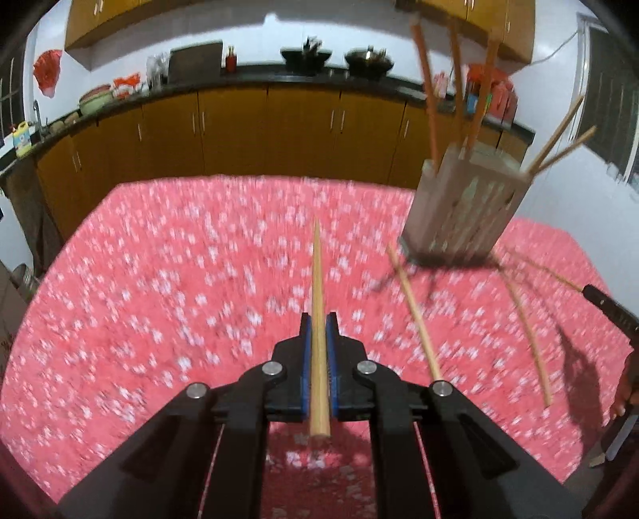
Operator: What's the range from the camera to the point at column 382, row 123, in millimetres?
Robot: 1189 mm
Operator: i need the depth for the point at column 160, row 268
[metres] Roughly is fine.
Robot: 0.23 m
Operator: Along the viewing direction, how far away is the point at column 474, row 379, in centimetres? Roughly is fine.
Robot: 17 cm
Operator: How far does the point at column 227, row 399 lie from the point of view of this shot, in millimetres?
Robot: 65 mm
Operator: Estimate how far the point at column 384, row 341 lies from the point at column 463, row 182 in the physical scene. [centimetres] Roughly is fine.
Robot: 16 cm
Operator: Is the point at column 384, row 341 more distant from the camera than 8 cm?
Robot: Yes
